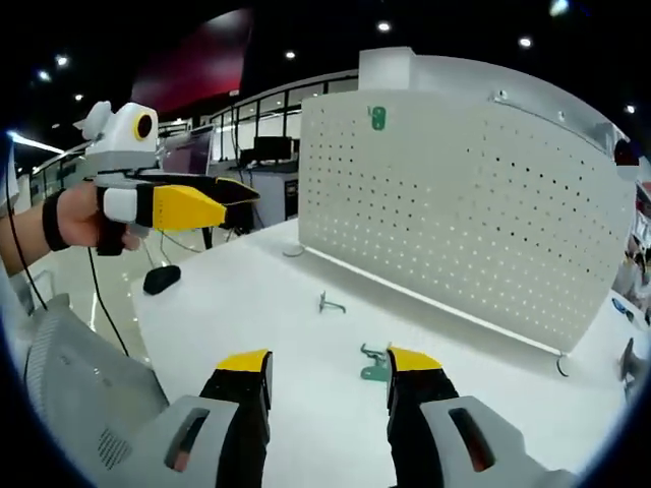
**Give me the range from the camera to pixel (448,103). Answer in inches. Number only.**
9.2

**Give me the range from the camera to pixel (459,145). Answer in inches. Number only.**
9.9

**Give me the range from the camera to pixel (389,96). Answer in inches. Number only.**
11.2

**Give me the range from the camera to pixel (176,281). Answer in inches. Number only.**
14.9

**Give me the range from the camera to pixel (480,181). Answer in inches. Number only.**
9.9

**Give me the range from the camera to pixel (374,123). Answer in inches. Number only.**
12.7

